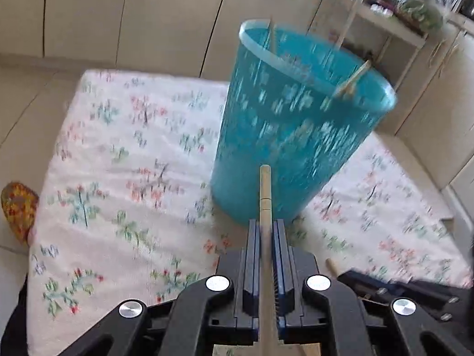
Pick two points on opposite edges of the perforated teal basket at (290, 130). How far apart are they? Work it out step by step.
Real size ~ 18.1 cm
Opposite edges: (285, 222), (323, 39)
Apparent size = sqrt((323 - 285)**2 + (222 - 39)**2) = 187 px
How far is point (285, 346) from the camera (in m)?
0.182
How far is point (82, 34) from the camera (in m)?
0.886
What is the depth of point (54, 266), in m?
0.158
